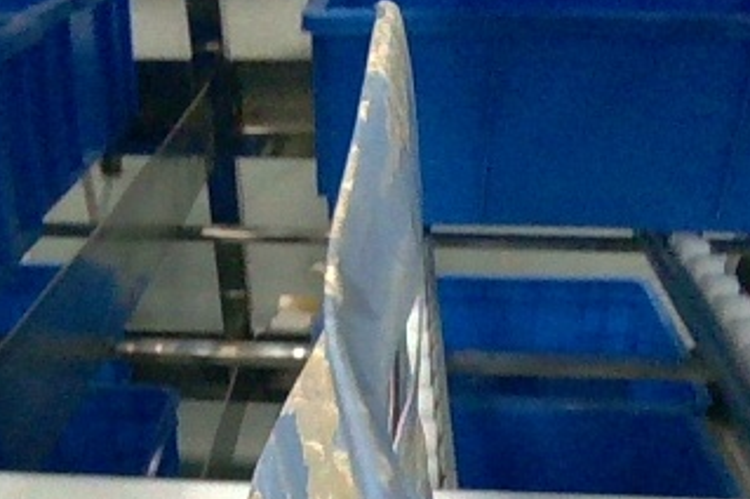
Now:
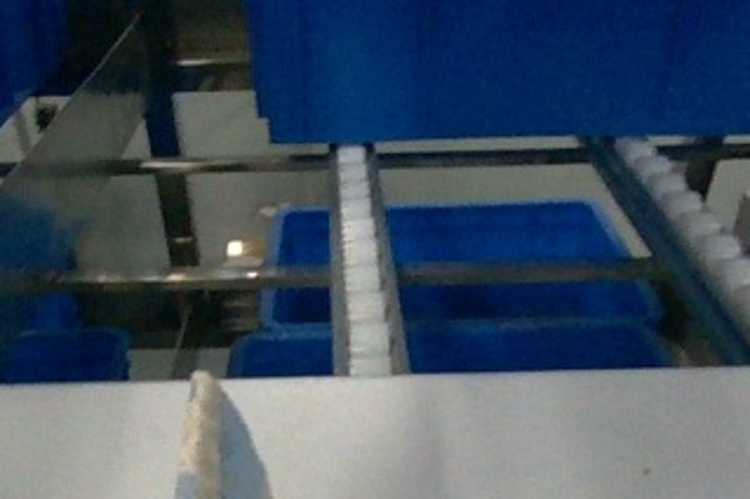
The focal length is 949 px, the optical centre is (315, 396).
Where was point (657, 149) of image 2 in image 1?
[710, 245]
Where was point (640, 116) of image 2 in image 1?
[695, 215]
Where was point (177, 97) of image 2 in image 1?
[240, 162]
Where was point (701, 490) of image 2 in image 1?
out of view
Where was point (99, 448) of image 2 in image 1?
out of view
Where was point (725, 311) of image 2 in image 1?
out of view
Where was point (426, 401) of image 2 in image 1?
out of view
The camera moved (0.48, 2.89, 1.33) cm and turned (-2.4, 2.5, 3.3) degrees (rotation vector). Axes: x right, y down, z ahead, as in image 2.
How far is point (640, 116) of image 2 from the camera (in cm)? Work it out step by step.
Same point in image 1: (695, 215)
Lens distortion: small
Without the rotation = (695, 215) rotated by (2.4, -2.5, -3.3) degrees = (639, 156)
Shift in y = 156 − 116 = 40 px
Pixels from centre = 156 − 396 = -240 px
Depth = (focal length × move down − pixels from centre × move ahead) / shift = (949 × 2.89 − (-240) × 1.33) / 40 = (2742.61 − (-319.2)) / 40 = 3061.81 / 40 = 76.5 cm
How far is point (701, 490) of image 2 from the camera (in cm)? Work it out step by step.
Same point in image 1: out of view, so can't triangulate
Depth ≈ 34.1 cm
